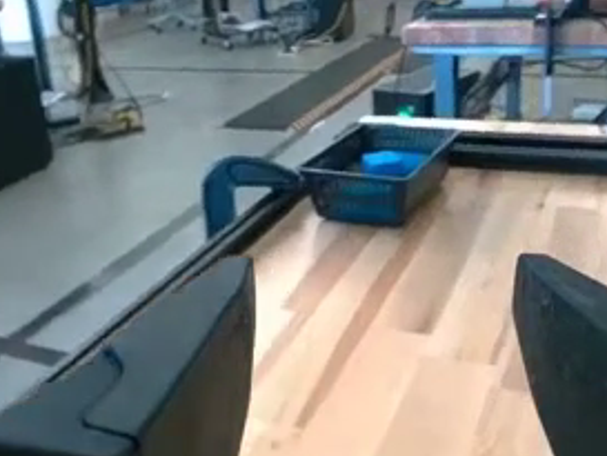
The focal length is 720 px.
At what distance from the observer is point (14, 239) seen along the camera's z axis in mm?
3023

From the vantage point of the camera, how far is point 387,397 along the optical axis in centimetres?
43.4

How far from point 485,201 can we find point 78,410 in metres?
0.66

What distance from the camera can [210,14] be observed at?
532.2 cm

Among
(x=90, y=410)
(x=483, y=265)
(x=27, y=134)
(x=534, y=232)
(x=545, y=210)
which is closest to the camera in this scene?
(x=90, y=410)

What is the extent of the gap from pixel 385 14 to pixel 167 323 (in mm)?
5271

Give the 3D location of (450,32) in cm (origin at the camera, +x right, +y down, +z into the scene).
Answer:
(37.1, -49.4, 177.0)

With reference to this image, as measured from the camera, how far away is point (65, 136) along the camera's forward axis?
14.063 ft

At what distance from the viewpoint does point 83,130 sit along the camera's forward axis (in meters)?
4.37

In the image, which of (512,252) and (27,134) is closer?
(512,252)

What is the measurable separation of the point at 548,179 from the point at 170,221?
2.44 meters

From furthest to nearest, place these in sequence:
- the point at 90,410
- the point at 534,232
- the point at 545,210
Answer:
1. the point at 545,210
2. the point at 534,232
3. the point at 90,410

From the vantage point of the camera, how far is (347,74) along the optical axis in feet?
15.69

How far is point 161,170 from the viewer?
11.974ft

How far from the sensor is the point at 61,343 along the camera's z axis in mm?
2246

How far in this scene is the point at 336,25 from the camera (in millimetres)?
5144

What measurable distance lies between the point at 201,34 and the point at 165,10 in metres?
0.38

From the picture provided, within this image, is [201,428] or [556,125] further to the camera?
[556,125]

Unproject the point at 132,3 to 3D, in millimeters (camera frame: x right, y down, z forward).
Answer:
(-1264, -1664, 5250)

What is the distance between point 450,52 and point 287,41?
369.2 centimetres

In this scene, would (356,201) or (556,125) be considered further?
(556,125)

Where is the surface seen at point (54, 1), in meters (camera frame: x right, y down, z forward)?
(-1.567, -1.431, 4.478)
